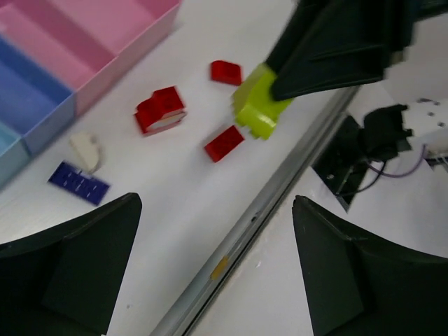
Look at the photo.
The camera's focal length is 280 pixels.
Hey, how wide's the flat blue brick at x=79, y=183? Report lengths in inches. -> Somewhere near 1.1 inches.
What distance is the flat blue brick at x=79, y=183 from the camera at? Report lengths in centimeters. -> The depth is 33.9 centimeters.
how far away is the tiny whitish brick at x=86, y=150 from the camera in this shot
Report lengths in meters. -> About 0.333 meters.
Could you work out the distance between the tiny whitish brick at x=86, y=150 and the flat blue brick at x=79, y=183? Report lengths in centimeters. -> Roughly 4.3 centimeters.
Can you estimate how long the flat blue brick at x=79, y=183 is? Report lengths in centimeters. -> Around 6.4 centimeters, longest side.
